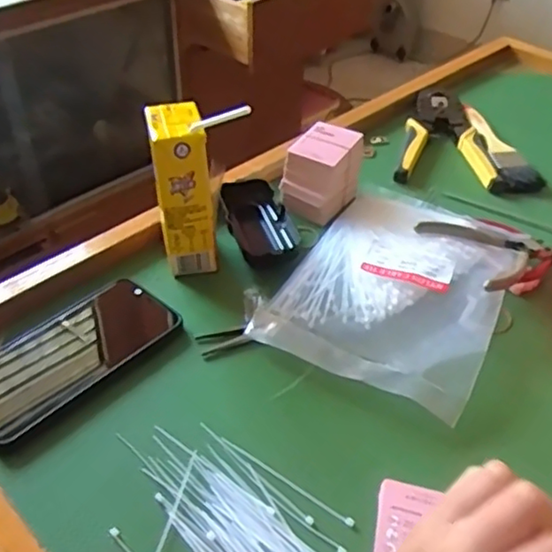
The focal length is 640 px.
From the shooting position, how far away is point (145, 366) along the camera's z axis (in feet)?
1.513

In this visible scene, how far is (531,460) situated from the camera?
417 millimetres

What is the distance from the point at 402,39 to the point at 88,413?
7.475 ft

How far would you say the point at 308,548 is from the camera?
0.368 m

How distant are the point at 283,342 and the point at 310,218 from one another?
0.164 m

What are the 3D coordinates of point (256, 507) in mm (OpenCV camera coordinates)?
(-12, 138, 384)

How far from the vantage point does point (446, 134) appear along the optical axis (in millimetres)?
708

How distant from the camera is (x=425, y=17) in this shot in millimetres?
2300

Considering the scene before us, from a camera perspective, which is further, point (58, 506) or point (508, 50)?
point (508, 50)

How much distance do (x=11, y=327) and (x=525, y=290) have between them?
41.3 centimetres

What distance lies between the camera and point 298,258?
0.538 metres

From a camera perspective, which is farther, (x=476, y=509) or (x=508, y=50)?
(x=508, y=50)

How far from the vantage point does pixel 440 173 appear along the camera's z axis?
673 millimetres

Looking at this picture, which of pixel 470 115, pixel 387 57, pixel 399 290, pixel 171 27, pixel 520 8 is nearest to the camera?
pixel 399 290

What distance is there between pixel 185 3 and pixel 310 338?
3.276 ft

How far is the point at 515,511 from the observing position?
244mm

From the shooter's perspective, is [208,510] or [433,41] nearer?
[208,510]

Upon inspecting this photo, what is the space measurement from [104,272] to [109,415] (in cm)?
14.5

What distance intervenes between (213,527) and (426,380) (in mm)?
169

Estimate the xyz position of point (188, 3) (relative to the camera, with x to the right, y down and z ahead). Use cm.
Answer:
(-17.4, -54.6, 125.7)

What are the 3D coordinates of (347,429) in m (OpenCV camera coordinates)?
(0.048, 0.104, 0.438)

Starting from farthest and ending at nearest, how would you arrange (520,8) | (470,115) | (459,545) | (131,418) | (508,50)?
(520,8) > (508,50) > (470,115) > (131,418) > (459,545)

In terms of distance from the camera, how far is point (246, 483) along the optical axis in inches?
15.58
